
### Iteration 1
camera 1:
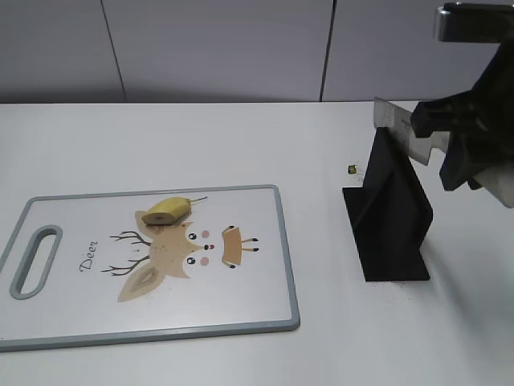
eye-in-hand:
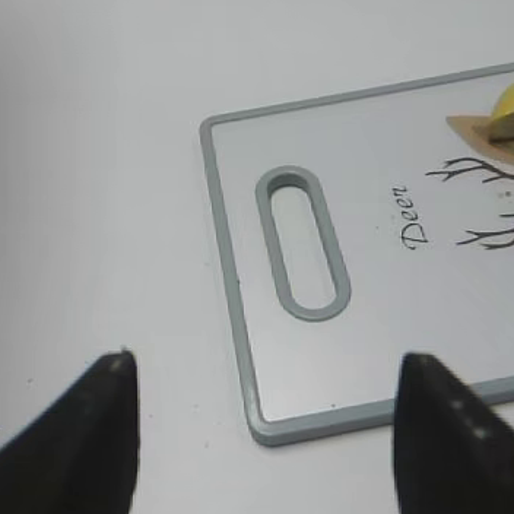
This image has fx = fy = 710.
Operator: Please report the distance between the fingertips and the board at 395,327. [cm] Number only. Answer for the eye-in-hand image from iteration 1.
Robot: 26.5

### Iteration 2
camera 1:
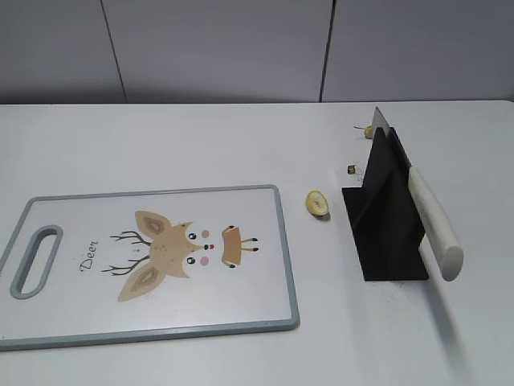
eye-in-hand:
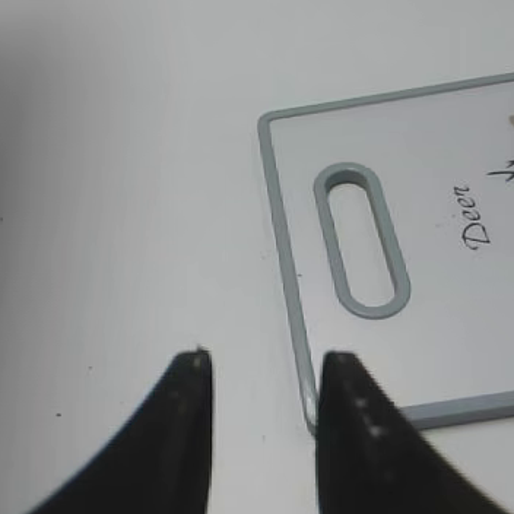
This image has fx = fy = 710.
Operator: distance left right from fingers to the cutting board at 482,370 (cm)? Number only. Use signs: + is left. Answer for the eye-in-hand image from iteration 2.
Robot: -10.9
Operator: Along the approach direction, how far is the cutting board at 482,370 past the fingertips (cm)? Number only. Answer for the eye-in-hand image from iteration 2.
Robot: 20.5
